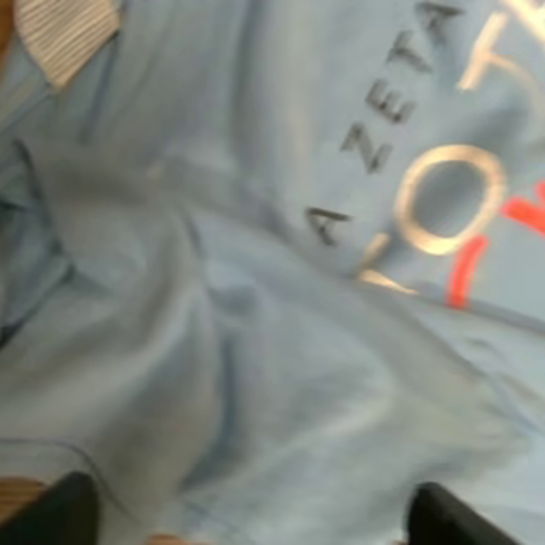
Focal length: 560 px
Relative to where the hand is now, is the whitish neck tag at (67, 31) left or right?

left

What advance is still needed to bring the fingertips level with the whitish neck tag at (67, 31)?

108 millimeters

